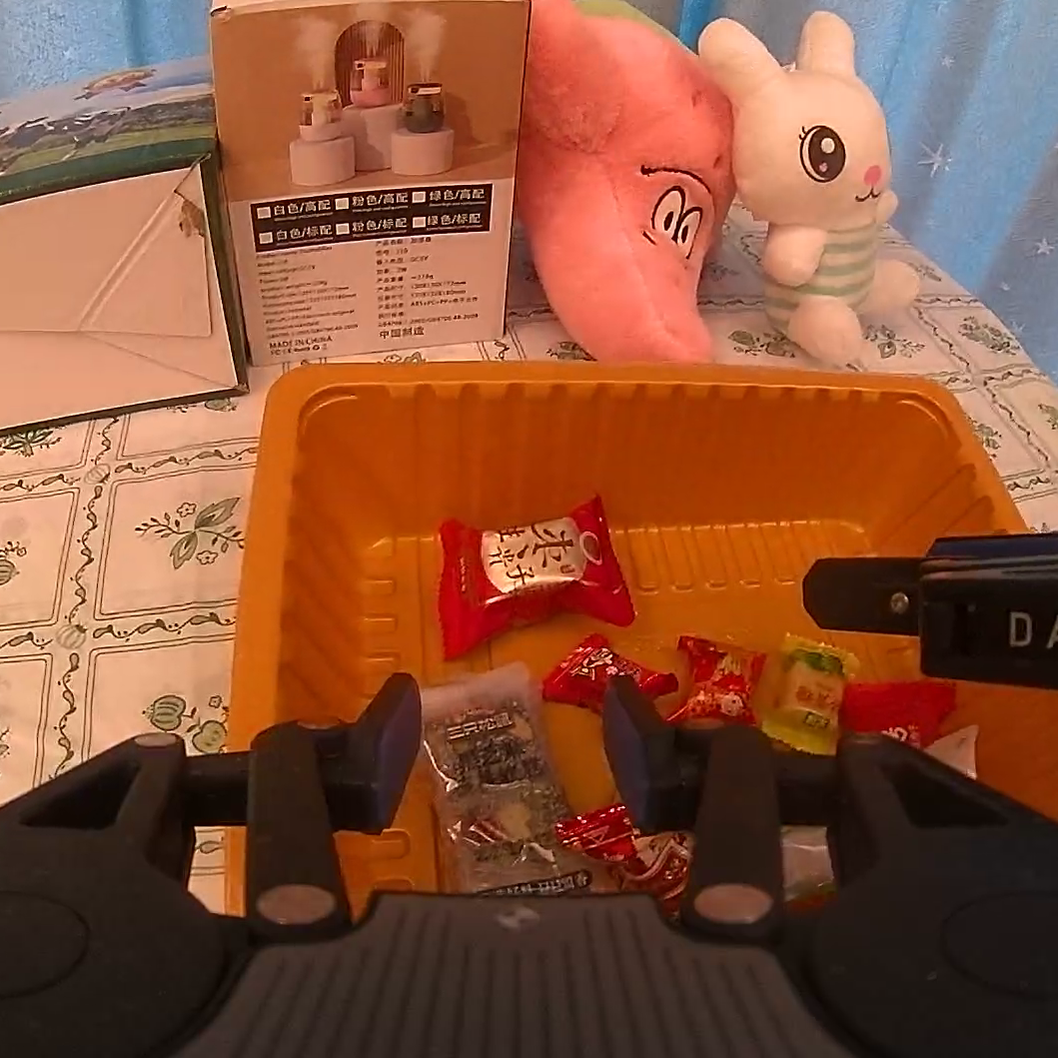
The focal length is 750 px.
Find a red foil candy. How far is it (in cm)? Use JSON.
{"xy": [504, 578], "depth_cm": 24.8}
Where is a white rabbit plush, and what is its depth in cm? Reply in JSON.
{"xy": [809, 128], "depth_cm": 31.5}
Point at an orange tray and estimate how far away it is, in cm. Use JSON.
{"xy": [725, 480], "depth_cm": 29.1}
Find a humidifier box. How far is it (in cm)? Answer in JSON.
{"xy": [371, 87], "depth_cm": 27.0}
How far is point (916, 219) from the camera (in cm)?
64.0
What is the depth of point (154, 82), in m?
0.329
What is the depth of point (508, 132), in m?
0.304
